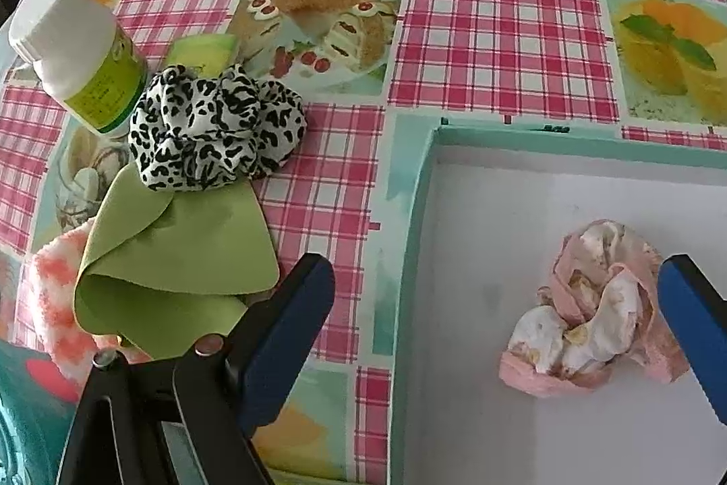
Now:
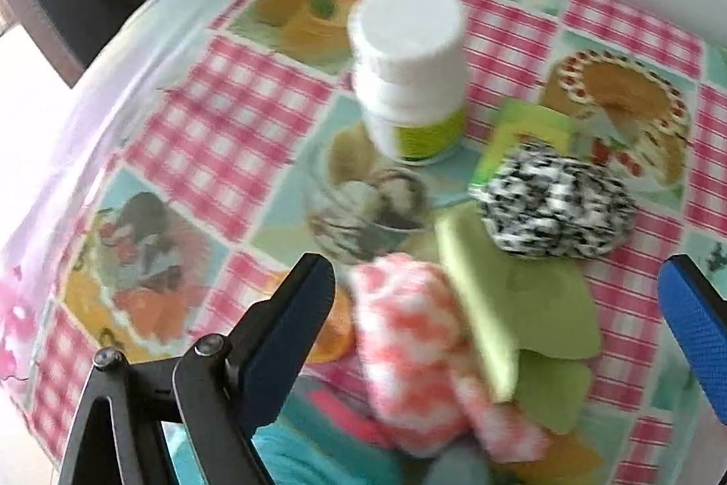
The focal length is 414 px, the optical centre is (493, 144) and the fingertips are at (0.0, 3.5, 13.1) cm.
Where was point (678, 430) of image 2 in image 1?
[399, 380]
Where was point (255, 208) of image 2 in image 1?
[30, 220]
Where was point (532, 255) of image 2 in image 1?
[175, 185]
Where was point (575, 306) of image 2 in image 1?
[237, 235]
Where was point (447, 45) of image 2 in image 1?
[52, 8]
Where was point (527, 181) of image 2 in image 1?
[146, 107]
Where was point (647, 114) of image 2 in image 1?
[341, 4]
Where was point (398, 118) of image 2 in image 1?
[59, 91]
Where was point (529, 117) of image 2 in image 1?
[189, 48]
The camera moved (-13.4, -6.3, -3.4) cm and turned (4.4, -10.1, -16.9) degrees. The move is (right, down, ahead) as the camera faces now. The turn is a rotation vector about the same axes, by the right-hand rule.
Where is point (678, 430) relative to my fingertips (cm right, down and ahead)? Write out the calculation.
In image 1: (399, 380)
Lens distortion: too large to triangulate
Depth by eye ≈ 17.4 cm
Right of the camera ≈ 10.4 cm
Down from the camera ≈ 16.0 cm
From the fingertips = (right, down, depth) - fingertips = (10.4, 16.0, 17.4) - (0.0, 3.5, 13.1) = (10.4, 12.5, 4.3) cm
Would the fingertips close on that exact spot? no
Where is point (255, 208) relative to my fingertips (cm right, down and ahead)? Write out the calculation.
In image 1: (30, 220)
Lens distortion: too large to triangulate
Depth by eye ≈ 21.4 cm
Right of the camera ≈ -14.0 cm
Down from the camera ≈ 3.8 cm
From the fingertips = (right, down, depth) - fingertips = (-14.0, 3.8, 21.4) - (0.0, 3.5, 13.1) = (-14.0, 0.3, 8.3) cm
Would the fingertips close on that exact spot? no
